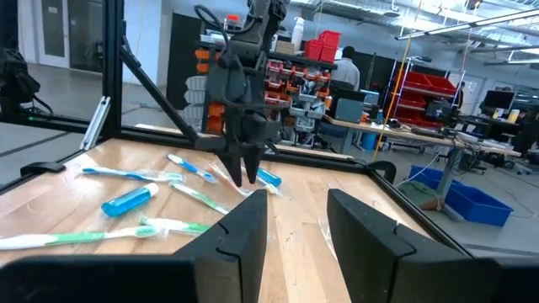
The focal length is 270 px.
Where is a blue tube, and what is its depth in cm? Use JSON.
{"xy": [114, 207], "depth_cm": 39.8}
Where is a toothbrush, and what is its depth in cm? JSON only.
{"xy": [25, 241], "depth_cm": 31.6}
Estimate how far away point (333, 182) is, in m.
0.697
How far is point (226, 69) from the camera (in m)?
0.436
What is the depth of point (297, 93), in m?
2.340
